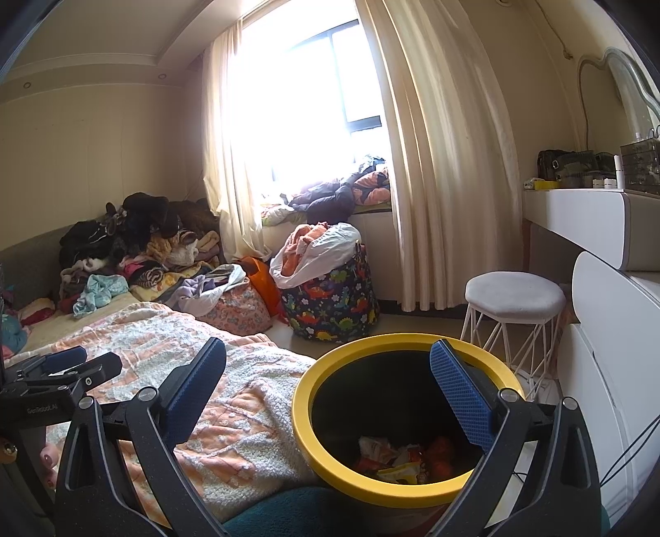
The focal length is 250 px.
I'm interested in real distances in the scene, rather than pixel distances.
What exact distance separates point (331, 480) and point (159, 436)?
0.172 metres

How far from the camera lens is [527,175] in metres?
0.919

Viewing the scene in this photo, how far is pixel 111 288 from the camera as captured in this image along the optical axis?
110.6 cm

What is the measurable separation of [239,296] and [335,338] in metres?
0.663

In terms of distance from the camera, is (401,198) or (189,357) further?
(401,198)

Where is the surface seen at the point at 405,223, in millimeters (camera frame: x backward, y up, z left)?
(-1222, 237, -389)

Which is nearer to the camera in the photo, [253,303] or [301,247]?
[301,247]

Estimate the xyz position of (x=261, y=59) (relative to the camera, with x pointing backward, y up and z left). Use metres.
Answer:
(-2.085, 2.429, 0.772)

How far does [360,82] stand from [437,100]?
4.211ft

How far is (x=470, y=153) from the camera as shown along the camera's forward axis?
99.4cm

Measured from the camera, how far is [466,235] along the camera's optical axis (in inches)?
45.41

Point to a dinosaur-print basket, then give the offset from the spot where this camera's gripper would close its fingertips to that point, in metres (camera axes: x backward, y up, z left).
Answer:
[334,306], offset (-1.125, -0.141, -0.031)

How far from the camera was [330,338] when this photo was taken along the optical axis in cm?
133.3

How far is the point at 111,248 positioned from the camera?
131.2 cm

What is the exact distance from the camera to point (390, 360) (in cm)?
36.6

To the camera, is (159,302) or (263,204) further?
(263,204)

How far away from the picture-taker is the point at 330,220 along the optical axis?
5.089 ft

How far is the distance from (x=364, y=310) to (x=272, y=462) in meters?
1.148
